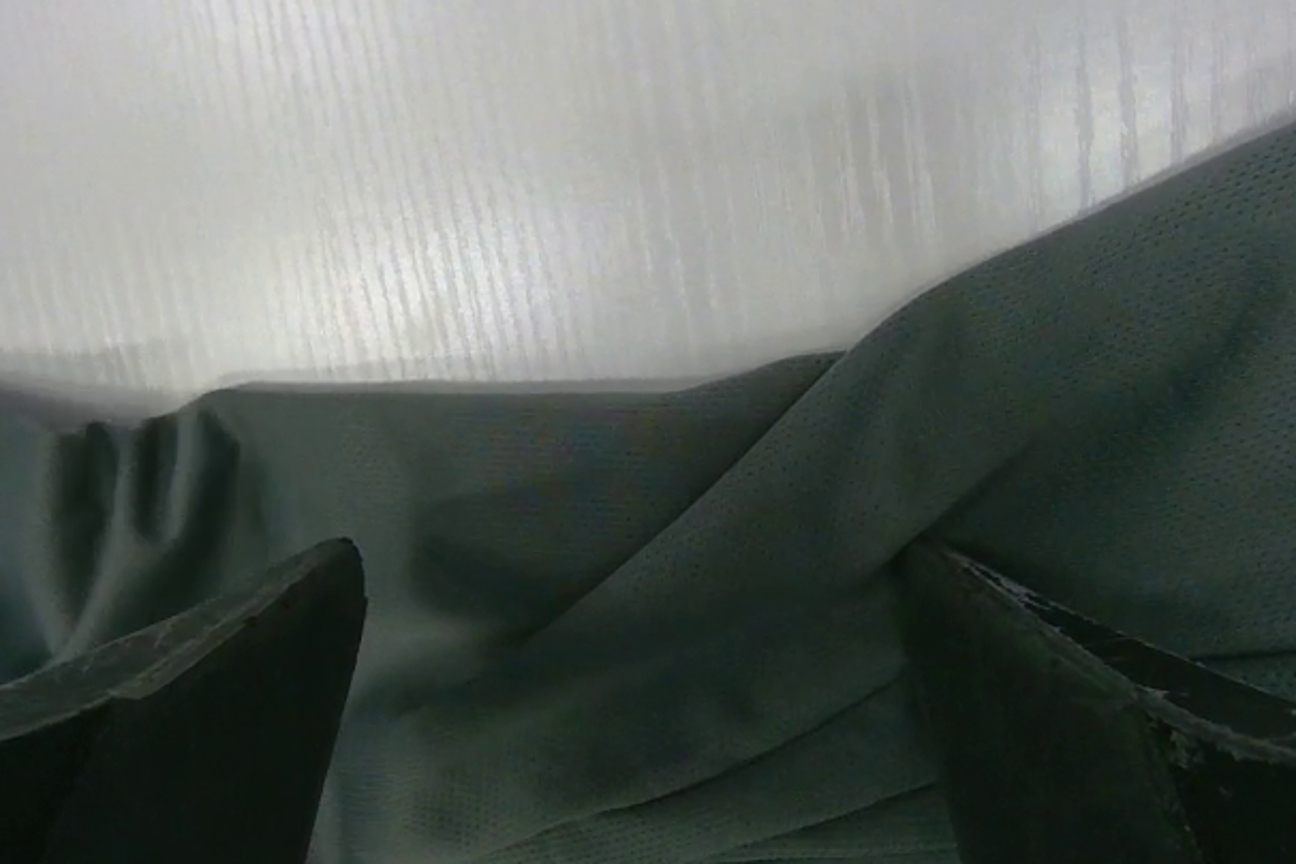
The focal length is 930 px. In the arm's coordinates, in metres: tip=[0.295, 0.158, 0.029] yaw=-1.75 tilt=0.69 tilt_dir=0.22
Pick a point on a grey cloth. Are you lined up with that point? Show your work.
Grey cloth: at (1194, 409)
Where the gripper would land if it went straight down: (631, 568)
Error right in the image ≈ 0.078 m
Error up in the image ≈ 0.030 m
Image right, in the arm's axes = (cos(yaw), sin(yaw)) = (cos(-1.75), sin(-1.75)) = (-0.178, -0.984)
Image up, in the arm's axes = (-sin(yaw), cos(yaw)) = (0.984, -0.178)
Move = error right × image right + error up × image up = 0.078 × (-0.178, -0.984) + 0.030 × (0.984, -0.178) = (0.016, -0.082) m
Target = tip + move = (0.295, 0.158) + (0.016, -0.082) = (0.311, 0.076) m
Distance to move = √(0.016² + (-0.082)²) = 0.084 m
Lined up (within 0.02 m)? 0.084 ≥ 0.02, so no
